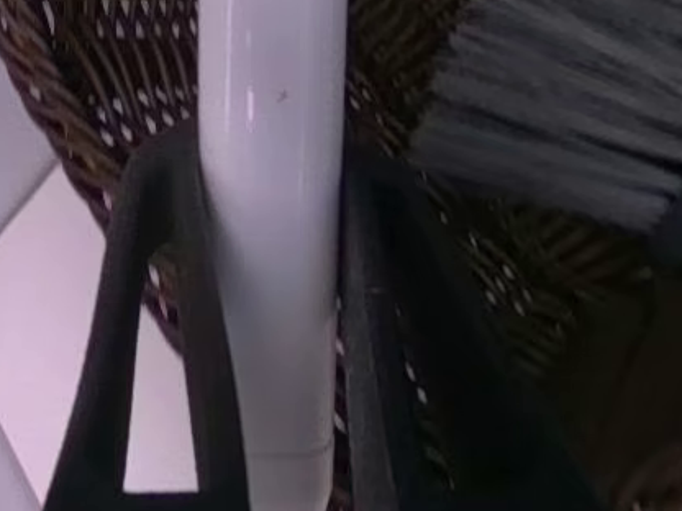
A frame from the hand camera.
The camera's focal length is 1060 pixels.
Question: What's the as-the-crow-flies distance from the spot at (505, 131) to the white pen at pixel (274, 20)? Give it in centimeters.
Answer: It comes to 10.8 cm.

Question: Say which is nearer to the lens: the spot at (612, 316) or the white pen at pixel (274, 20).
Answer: The white pen at pixel (274, 20), I think.

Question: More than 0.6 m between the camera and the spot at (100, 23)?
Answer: No.

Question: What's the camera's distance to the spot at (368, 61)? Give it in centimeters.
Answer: Depth: 31.4 cm.

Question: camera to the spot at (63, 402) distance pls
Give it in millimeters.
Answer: It's roughly 446 mm from the lens.

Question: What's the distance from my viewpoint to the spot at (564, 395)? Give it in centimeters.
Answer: 25.2 cm from the camera.

